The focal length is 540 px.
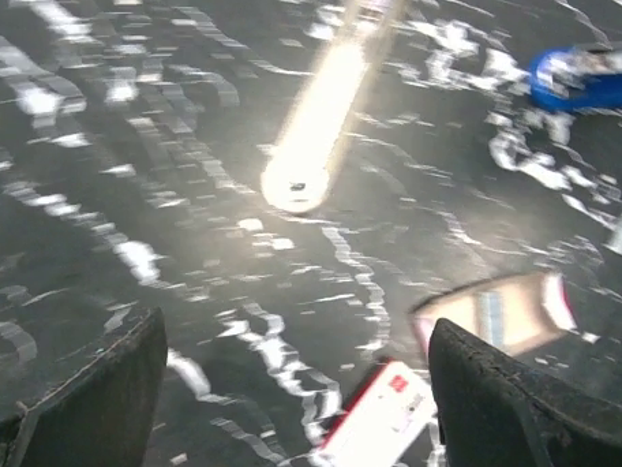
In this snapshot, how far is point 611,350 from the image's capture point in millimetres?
326

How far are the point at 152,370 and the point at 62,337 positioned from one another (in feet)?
0.658

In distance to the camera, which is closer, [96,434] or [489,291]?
[96,434]

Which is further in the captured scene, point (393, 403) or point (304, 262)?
point (304, 262)

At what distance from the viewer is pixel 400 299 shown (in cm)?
32.0

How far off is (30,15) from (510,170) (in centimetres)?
30.4

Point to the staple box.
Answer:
(379, 422)

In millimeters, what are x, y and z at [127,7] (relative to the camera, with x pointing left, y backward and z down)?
(110, -325, -135)

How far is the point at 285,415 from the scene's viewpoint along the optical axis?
309 mm

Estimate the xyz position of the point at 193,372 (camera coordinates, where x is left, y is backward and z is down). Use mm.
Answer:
(69, -308, 81)

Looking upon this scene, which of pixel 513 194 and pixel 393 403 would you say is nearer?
pixel 393 403

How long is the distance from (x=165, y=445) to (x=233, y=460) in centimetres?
4.1

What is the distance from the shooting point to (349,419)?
0.295m

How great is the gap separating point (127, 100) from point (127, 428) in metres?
0.247

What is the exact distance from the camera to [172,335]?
1.014 feet

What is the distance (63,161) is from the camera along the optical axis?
0.314 metres

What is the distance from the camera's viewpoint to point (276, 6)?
1.087 ft

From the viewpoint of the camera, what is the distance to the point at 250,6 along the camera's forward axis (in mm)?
330
